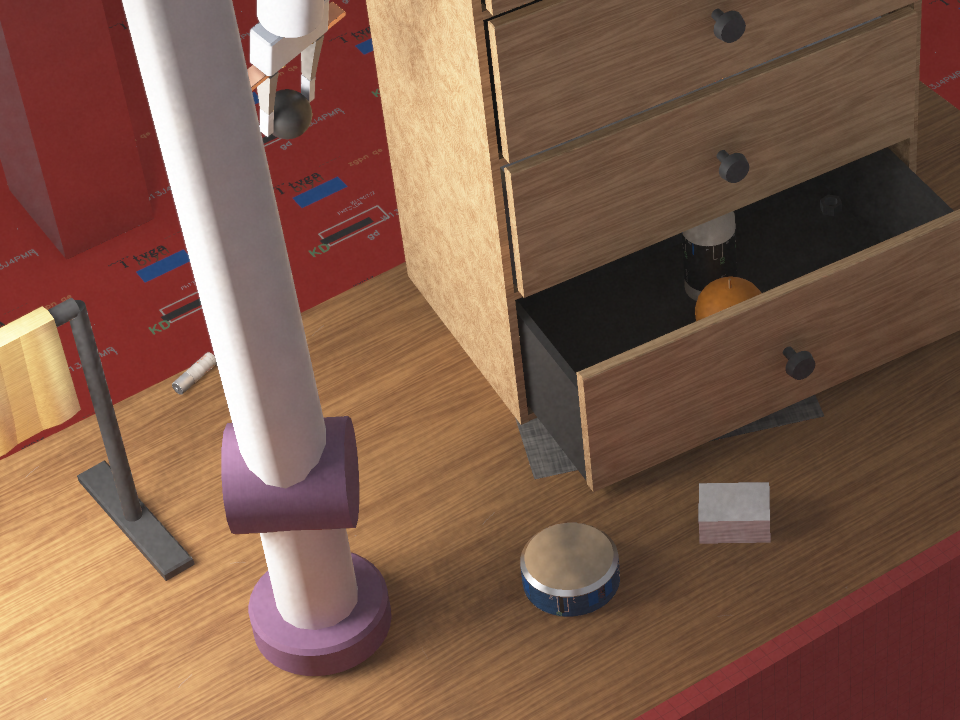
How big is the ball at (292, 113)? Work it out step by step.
Physical span: about 4.1 cm
Opposite edges: (291, 138), (294, 90)
Span in the image = sqrt((294 - 291)^2 + (138 - 90)^2) = 48 px
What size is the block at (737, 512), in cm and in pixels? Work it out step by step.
Physical span: about 6.1 cm
Opposite edges: (699, 512), (769, 512)
Span in the image = 769 - 699 = 70 px
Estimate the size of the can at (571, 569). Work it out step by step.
Physical span: about 8.4 cm
Opposite edges: (521, 574), (618, 565)
Span in the image = sqrt((618 - 521)^2 + (574 - 565)^2) = 97 px
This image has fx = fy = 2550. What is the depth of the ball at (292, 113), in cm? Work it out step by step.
Distance = focal length * physical span / span in the image = 2550 * 4.1 / 48 = 217.8 cm
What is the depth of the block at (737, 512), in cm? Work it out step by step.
Distance = focal length * physical span / span in the image = 2550 * 6.1 / 70 = 222.2 cm
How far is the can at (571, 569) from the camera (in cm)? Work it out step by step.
Distance = focal length * physical span / span in the image = 2550 * 8.4 / 97 = 220.8 cm
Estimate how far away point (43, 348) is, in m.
2.12
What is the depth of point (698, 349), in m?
2.23
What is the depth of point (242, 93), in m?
1.75
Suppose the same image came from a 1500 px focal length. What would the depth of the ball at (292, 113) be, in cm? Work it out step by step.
Distance = focal length * physical span / span in the image = 1500 * 4.1 / 48 = 128.1 cm
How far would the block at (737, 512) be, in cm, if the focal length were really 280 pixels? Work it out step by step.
Distance = focal length * physical span / span in the image = 280 * 6.1 / 70 = 24.4 cm
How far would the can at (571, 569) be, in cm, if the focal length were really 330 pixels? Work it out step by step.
Distance = focal length * physical span / span in the image = 330 * 8.4 / 97 = 28.6 cm
